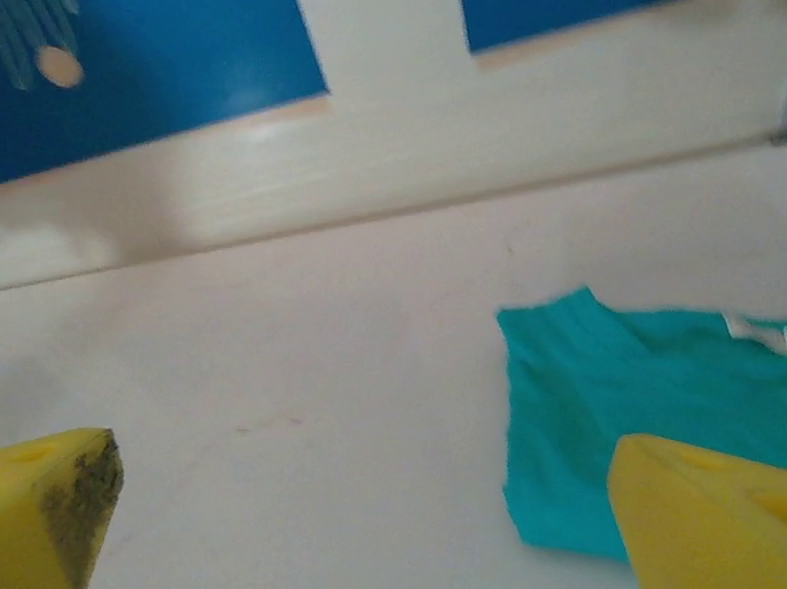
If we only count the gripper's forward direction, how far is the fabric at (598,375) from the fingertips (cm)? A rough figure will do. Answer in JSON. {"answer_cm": 16}
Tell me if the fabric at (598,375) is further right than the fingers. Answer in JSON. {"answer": true}
